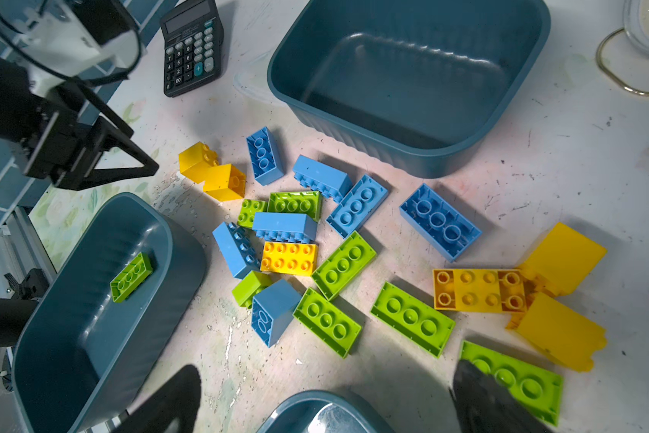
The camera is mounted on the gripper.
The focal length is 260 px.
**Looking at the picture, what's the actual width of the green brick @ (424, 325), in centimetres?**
about 3.1cm

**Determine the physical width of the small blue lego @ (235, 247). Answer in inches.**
about 1.2in

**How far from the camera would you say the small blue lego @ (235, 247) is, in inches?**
about 11.2in

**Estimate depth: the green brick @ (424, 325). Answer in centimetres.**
about 22.0cm

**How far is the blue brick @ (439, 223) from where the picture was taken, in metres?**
about 0.237m

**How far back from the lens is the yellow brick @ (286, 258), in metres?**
about 0.283m

